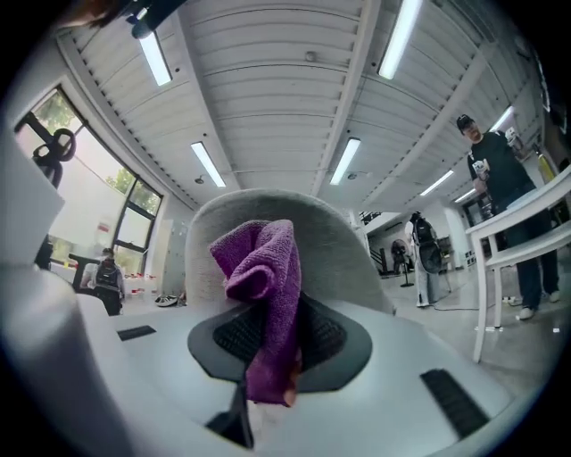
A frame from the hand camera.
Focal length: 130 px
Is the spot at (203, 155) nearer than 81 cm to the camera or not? no
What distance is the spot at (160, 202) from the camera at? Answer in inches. 113 in
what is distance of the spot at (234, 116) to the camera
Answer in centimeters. 172 cm
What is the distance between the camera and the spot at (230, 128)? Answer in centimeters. 192 cm
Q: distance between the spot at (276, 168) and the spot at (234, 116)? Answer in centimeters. 140 cm
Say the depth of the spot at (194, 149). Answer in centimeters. 180 cm
